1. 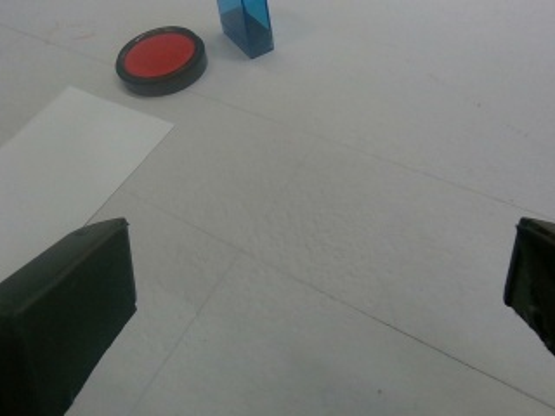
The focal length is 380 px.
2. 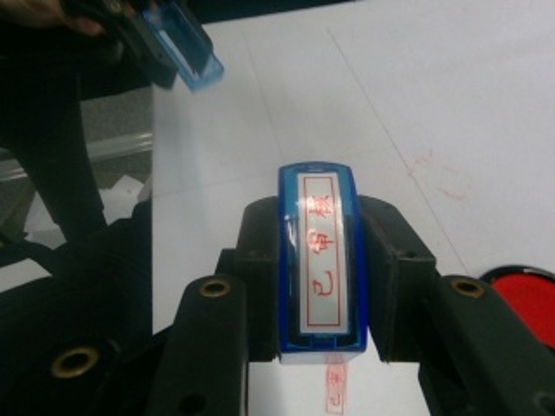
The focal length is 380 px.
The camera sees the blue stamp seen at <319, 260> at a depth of 8.5 cm.
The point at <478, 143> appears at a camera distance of 30.2 cm.
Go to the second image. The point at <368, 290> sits 8.6 cm from the camera.
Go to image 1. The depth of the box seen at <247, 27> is 27.3 cm.
